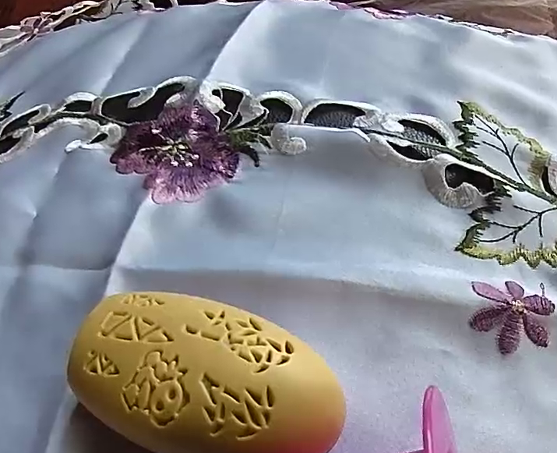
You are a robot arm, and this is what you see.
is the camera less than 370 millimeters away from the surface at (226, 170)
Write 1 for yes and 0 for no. 1
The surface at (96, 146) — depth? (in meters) Somewhere near 0.201 meters.
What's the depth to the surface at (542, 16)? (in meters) I'd say 0.327 meters.
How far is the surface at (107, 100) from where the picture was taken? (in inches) Roughly 8.8 inches.
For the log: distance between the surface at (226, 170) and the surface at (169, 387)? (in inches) That's roughly 3.9 inches.
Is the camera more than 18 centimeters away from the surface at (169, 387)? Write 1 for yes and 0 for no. 0
